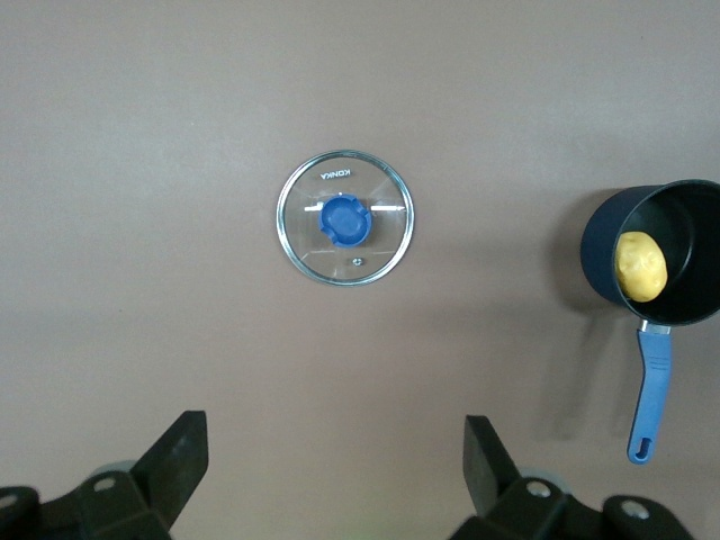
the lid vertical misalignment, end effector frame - 9.5 centimeters up
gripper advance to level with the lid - 35.1 centimeters
